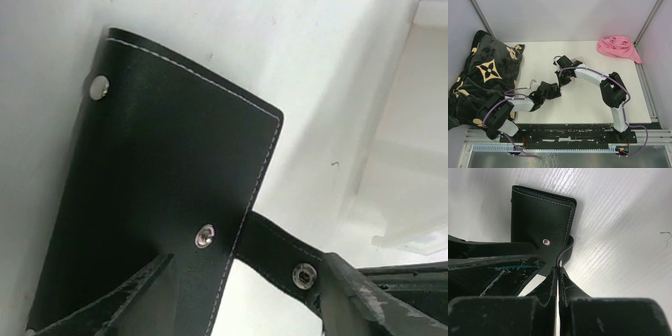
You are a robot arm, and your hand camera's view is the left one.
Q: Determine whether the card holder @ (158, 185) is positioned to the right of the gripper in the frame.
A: No.
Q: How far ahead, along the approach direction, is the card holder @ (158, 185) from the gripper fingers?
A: 12 millimetres.
